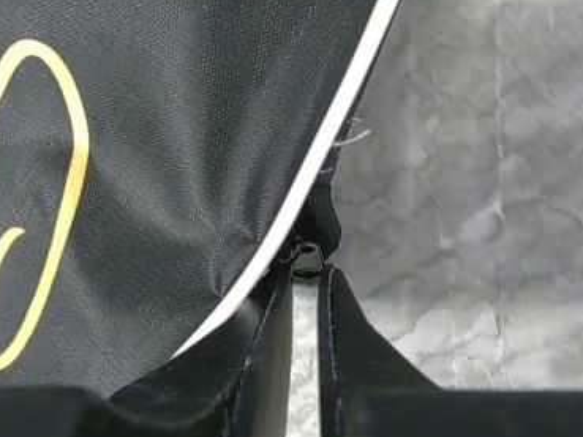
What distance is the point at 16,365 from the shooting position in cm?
18.0

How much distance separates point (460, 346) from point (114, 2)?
0.114 meters

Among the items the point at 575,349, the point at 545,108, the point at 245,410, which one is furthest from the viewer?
the point at 575,349

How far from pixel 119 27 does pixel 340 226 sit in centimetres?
6.7

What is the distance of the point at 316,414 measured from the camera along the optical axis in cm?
17.1

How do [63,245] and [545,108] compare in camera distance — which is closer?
[545,108]

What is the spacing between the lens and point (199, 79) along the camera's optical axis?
13.7 cm

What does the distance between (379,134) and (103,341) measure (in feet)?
0.304

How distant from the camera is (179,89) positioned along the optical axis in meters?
0.139

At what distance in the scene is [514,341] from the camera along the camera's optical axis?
0.150m

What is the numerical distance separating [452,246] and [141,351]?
8.6 cm

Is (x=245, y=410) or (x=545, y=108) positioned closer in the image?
(x=245, y=410)

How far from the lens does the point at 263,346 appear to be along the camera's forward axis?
9.6 cm

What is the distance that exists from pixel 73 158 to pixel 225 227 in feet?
0.133

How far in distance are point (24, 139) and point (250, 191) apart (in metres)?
0.058

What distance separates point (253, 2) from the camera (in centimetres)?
12.9

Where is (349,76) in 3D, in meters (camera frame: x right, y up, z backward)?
(0.012, 0.030, -0.129)

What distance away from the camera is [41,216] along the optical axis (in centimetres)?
16.0

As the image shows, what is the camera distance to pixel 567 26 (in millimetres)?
120

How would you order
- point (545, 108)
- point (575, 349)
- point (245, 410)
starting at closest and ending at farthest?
1. point (245, 410)
2. point (545, 108)
3. point (575, 349)

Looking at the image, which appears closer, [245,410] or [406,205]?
[245,410]

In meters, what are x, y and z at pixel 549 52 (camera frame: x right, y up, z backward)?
(0.053, 0.034, -0.123)

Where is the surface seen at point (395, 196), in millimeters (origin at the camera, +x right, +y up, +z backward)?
(24, 5, -141)
